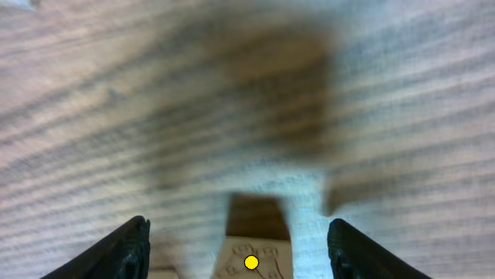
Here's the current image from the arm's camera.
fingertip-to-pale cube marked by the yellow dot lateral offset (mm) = 3 right
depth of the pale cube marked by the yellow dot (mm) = 99
